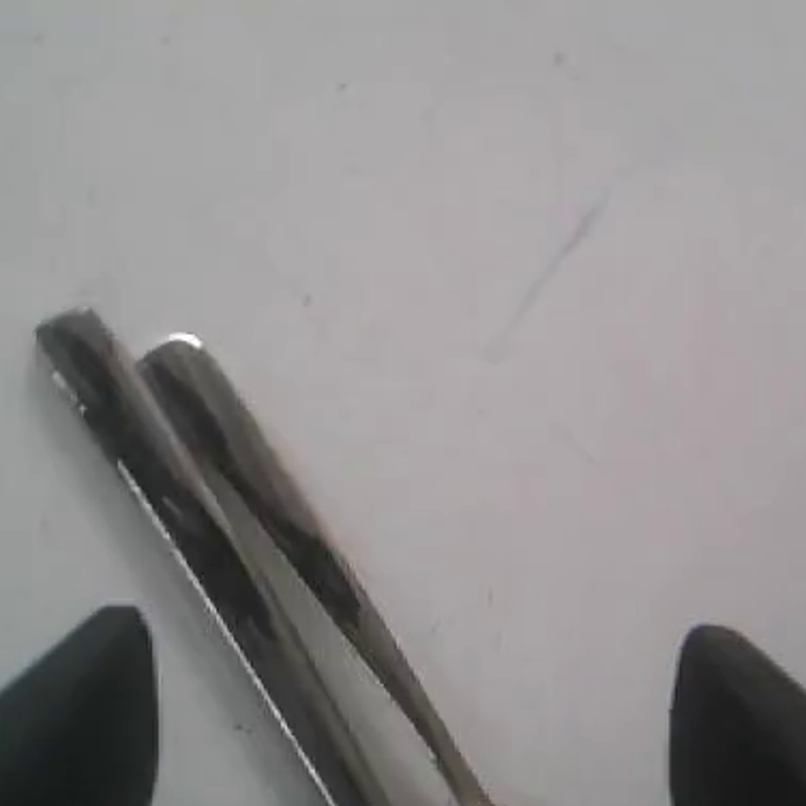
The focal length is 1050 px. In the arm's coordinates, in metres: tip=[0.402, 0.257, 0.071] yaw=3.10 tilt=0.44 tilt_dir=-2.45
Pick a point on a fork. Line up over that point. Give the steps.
Fork: at (399, 682)
Where the gripper would land: (315, 635)
Offset right in the image ≈ 0.016 m
Offset up in the image ≈ -0.010 m
Image right, in the arm's axes = (cos(yaw), sin(yaw)) = (cos(3.10), sin(3.10)) = (-0.999, 0.042)
Image up, in the arm's axes = (-sin(yaw), cos(yaw)) = (-0.042, -0.999)
Move = offset right × image right + offset up × image up = 0.016 × (-0.999, 0.042) + (-0.010) × (-0.042, -0.999) = (-0.016, 0.011) m
Target = tip + move = (0.402, 0.257) + (-0.016, 0.011) = (0.386, 0.268) m
Distance to move = √((-0.016)² + 0.011²) = 0.019 m
Already lined up (within 0.02 m)? 0.019 < 0.02, so yes
